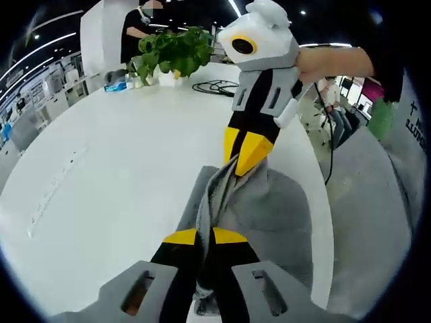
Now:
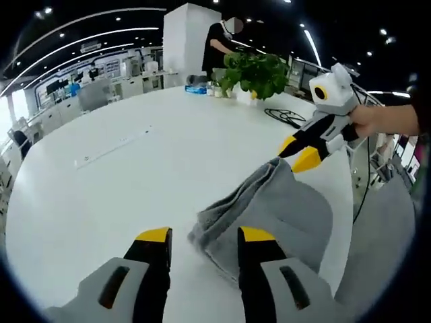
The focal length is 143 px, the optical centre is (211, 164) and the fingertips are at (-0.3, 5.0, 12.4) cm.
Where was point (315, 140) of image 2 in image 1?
[255, 119]
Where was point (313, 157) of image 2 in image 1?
[261, 146]
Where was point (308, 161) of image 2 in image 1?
[256, 153]
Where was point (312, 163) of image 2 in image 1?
[261, 153]
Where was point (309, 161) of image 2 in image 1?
[258, 152]
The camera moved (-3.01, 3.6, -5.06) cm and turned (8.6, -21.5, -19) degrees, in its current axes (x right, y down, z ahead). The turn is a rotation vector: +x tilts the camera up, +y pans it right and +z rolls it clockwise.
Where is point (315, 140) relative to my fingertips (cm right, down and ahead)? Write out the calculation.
In image 1: (255, 119)
Lens distortion: too large to triangulate
Depth ≈ 17.9 cm
Right of the camera ≈ 16.5 cm
Down from the camera ≈ -3.8 cm
From the fingertips = (right, down, depth) − fingertips = (16.5, -3.8, 17.9) − (-0.3, 5.0, 12.4) = (16.8, -8.8, 5.5) cm
Would the fingertips close on that exact spot? no
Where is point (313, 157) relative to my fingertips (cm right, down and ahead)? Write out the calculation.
In image 1: (261, 146)
Lens distortion: significant, but it mostly cancels in the depth
With the camera's turn undone = (261, 146) rotated by (-8.6, 21.5, 19) degrees = (334, 198)
Parallax in y = 198 − 157 = 41 px
Pixels from centre = 198 − 164 = 34 px
Depth = (focal length × move down − pixels from centre × move ahead) ÷ parallax = (143 × 3.6 − 34 × (-5.06)) ÷ 41 = (514.8 − (-172.04)) ÷ 41 = 686.84 ÷ 41 = 16.8 cm
Right of the camera ≈ 14.9 cm
Down from the camera ≈ -1.0 cm
From the fingertips = (right, down, depth) − fingertips = (14.9, -1.0, 16.8) − (-0.3, 5.0, 12.4) = (15.2, -6.0, 4.4) cm
Would the fingertips close on that exact spot? no
